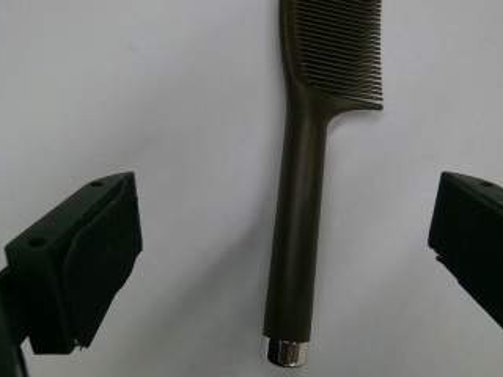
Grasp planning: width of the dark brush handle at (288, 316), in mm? My estimate is 18mm.
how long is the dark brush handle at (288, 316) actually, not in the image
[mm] It comes to about 94mm.
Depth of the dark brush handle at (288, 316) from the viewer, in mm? Its depth is about 131mm.
